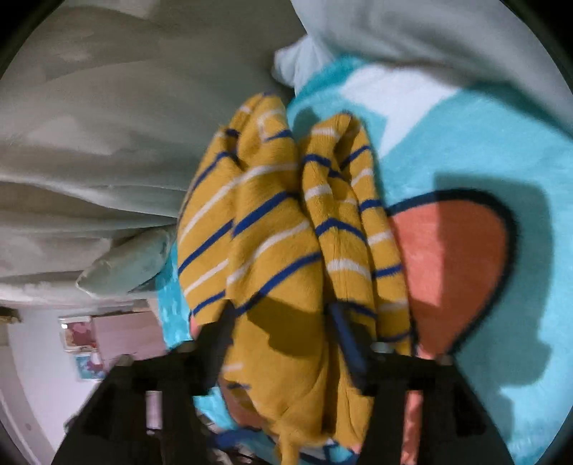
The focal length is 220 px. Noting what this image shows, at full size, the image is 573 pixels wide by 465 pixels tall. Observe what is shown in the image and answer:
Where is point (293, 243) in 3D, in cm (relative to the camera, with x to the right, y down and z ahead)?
(0.5, -0.1, 11.4)

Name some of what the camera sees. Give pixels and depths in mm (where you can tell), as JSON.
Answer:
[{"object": "garment", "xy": [286, 233], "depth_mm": 116}, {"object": "blanket", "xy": [483, 142]}]

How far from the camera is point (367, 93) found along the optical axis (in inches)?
4.87

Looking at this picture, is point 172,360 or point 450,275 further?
point 450,275

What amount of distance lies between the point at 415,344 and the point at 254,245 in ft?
0.39

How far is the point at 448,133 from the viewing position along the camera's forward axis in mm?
90

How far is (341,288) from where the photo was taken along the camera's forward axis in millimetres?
109

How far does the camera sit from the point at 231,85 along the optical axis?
181mm

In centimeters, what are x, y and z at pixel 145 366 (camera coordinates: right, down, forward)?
(-4.9, 4.4, 5.8)

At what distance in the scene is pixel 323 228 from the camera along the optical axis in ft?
0.38

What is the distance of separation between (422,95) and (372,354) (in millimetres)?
150

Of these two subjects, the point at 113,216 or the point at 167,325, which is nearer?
the point at 113,216

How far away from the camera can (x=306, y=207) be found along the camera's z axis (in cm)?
12.1

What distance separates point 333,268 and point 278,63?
0.22 m

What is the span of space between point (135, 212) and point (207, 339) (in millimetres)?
409

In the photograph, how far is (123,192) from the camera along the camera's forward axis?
0.29m

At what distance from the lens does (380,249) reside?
116 millimetres
